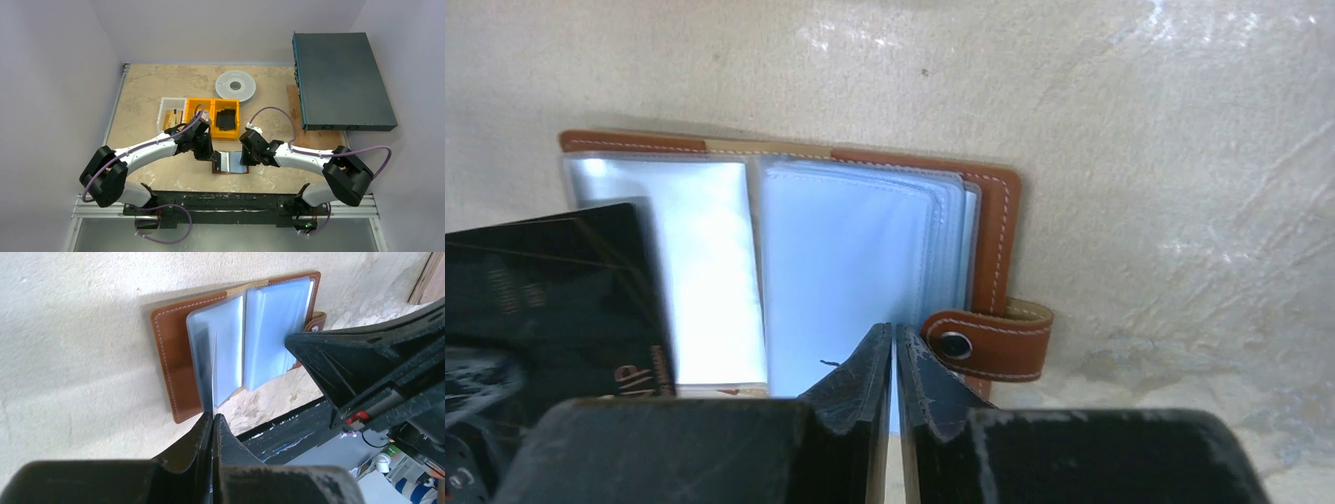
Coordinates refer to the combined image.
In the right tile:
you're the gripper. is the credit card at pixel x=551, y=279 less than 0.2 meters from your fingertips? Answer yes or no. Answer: Yes.
